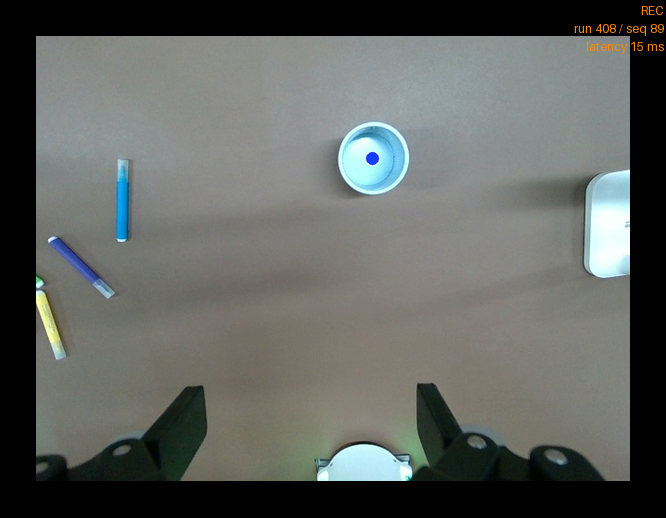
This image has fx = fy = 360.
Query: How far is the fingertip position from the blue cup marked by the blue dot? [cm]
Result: 43.9
